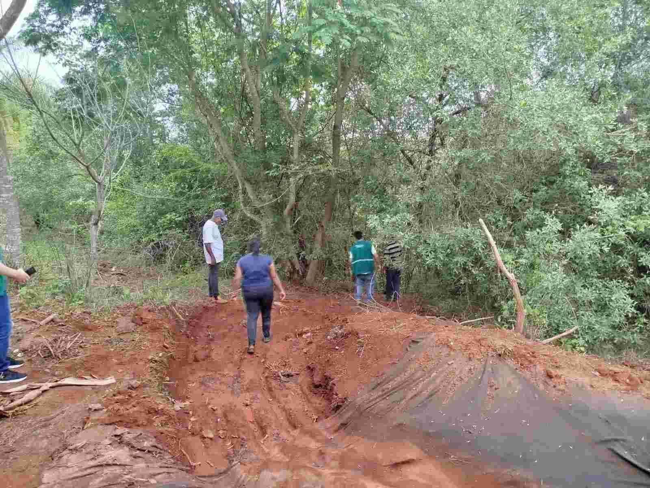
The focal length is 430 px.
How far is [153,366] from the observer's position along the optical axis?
5.41 meters

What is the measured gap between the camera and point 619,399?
3891 mm

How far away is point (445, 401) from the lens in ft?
14.0

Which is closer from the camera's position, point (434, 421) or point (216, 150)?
point (434, 421)

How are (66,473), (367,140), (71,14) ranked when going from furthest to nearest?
(71,14)
(367,140)
(66,473)

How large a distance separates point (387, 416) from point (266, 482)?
1.36m

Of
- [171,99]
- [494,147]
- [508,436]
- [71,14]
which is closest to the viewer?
[508,436]

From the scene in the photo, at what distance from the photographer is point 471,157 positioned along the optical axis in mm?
7637

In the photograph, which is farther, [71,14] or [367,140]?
[71,14]

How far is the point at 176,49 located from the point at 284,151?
118 inches

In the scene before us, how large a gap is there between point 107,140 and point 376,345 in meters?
5.20

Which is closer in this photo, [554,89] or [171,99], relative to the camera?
[554,89]

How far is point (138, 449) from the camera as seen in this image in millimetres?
3658

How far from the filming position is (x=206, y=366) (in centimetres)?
595

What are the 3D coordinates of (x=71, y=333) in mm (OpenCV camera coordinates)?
(-3452, 1215, 5816)

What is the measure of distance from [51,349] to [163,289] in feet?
11.2

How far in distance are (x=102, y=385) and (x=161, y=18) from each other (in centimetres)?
689

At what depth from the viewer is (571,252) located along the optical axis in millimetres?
6758

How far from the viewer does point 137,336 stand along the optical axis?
613 cm

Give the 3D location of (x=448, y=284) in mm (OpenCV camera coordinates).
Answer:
(2675, 868, 9258)

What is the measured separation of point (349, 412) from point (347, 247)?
615cm

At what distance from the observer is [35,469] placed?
128 inches

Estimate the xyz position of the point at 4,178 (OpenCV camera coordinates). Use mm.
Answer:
(-5924, -1212, 7883)
